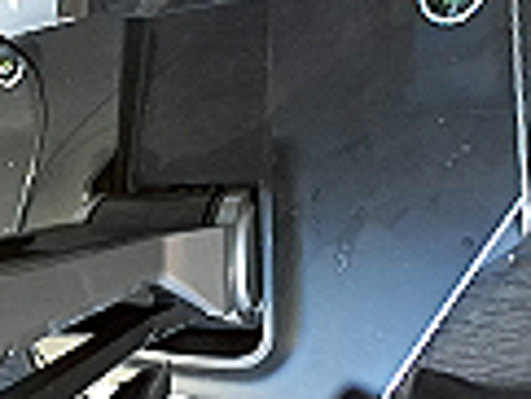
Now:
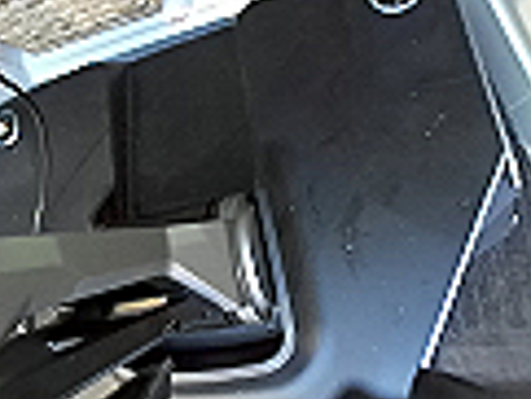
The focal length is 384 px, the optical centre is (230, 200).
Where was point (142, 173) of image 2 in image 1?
[147, 142]
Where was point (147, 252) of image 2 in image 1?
[140, 265]
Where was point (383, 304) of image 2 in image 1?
[365, 323]
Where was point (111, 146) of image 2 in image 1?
[118, 109]
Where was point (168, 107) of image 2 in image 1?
[184, 76]
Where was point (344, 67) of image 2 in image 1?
[376, 74]
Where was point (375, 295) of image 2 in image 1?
[358, 313]
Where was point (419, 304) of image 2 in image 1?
[399, 330]
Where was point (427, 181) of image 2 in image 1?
[435, 212]
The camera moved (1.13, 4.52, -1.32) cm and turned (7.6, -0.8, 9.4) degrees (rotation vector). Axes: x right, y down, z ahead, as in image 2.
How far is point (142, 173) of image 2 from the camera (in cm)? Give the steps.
Same point in image 1: (147, 142)
Lens distortion: small
With the camera's turn undone = (147, 142) rotated by (-7.6, 0.8, -9.4) degrees = (149, 207)
Disparity in y = 207 − 173 = 34 px
Pixels from centre = 207 − 200 = 7 px
Depth = (focal length × move down − pixels from centre × move ahead) ÷ disparity = (384 × 4.52 − 7 × (-1.32)) ÷ 34 = (1735.68 − (-9.24)) ÷ 34 = 1744.92 ÷ 34 = 51.3 cm
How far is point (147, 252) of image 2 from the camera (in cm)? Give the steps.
Same point in image 1: (140, 265)
Lens distortion: small
With the camera's turn undone = (140, 265) rotated by (-7.6, 0.8, -9.4) degrees = (159, 332)
Disparity in y = 332 − 252 = 80 px
Pixels from centre = 332 − 200 = 132 px
Depth = (focal length × move down − pixels from centre × move ahead) ÷ disparity = (384 × 4.52 − 132 × (-1.32)) ÷ 80 = (1735.68 − (-174.24)) ÷ 80 = 1909.92 ÷ 80 = 23.9 cm
